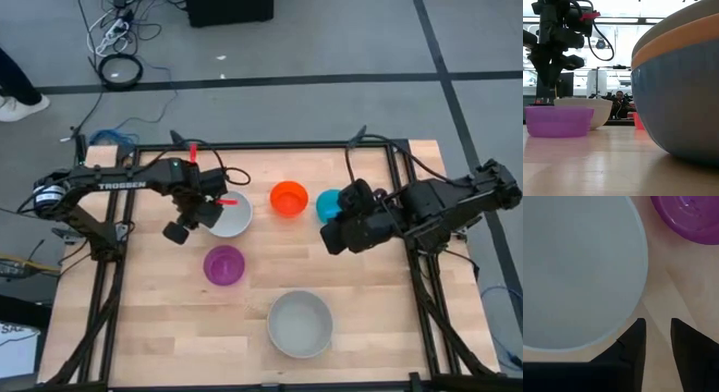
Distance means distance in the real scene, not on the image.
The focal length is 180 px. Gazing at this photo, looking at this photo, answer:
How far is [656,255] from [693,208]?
0.212 feet

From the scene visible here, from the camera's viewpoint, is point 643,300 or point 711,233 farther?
point 643,300

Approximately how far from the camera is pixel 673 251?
0.198 m

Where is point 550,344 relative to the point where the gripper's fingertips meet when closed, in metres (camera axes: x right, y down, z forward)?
(-0.084, 0.023, 0.051)

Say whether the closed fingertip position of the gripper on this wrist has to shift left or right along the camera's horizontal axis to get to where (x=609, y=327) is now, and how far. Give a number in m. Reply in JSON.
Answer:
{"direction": "left", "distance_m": 0.034}

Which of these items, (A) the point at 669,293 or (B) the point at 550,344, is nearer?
(B) the point at 550,344

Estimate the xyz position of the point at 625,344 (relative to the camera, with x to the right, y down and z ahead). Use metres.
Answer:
(0.002, 0.020, 0.071)

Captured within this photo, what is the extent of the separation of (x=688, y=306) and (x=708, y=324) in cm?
3.7

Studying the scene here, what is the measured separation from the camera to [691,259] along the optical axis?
0.198 metres

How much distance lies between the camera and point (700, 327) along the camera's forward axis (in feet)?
0.705

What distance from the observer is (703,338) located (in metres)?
0.073

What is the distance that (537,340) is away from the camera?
16.0cm

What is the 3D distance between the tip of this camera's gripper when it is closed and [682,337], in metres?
0.027

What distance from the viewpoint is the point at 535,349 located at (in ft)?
0.514

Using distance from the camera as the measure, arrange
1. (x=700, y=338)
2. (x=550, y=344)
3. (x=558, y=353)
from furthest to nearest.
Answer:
(x=558, y=353) > (x=550, y=344) > (x=700, y=338)

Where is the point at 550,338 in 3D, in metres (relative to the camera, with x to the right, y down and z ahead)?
(-0.061, 0.039, 0.162)

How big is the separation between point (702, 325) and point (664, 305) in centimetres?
5.7

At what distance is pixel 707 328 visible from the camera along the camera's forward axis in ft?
0.702

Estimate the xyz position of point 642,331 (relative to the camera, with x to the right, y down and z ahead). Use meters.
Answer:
(0.011, 0.018, 0.085)

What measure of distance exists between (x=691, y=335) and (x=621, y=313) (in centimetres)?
7.9

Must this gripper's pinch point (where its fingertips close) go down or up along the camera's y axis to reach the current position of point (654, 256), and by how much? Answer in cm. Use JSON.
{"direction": "up", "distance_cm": 6.4}

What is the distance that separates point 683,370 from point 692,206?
0.573 feet

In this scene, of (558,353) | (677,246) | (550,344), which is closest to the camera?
(550,344)

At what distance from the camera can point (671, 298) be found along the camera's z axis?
0.690ft

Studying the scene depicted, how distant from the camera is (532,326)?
16.6 centimetres

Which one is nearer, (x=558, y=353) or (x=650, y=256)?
(x=650, y=256)
